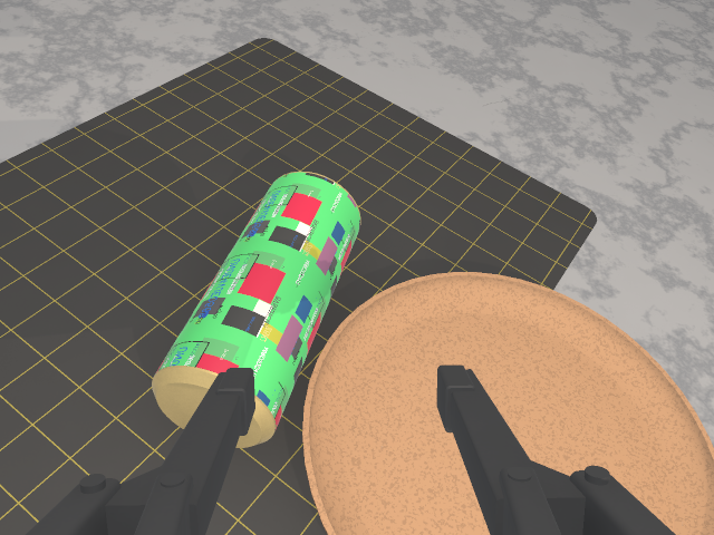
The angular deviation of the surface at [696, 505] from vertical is 62°.
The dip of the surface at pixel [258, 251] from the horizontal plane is 19°.
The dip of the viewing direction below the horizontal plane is 48°.
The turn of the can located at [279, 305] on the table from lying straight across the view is 74°.
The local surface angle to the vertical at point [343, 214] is 45°.
